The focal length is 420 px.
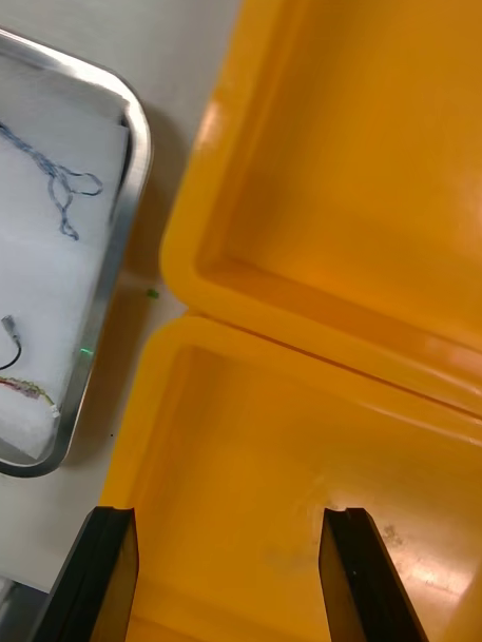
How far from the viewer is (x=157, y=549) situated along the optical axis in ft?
1.047

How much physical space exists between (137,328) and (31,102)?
147 mm

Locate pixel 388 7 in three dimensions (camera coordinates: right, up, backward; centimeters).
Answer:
(7.7, 16.3, -21.4)

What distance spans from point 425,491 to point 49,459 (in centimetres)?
25.6

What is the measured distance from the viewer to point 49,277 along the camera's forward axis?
260mm

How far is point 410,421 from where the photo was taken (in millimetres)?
207

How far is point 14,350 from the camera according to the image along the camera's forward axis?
276mm

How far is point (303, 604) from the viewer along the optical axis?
32.2 centimetres

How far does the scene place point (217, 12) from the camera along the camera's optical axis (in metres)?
0.223

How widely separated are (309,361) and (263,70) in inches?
5.10

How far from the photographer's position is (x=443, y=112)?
0.740ft

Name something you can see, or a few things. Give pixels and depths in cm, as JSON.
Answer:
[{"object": "tray", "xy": [128, 193], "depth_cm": 22.1}]

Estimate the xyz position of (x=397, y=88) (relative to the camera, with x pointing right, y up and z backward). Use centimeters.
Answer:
(8.4, 12.6, -22.4)

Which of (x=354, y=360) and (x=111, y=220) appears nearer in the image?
(x=354, y=360)

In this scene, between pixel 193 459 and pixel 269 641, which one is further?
pixel 269 641

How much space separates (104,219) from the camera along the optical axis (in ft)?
0.810

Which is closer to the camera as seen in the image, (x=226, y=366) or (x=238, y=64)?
(x=238, y=64)

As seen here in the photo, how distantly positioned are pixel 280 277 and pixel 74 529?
25.7cm
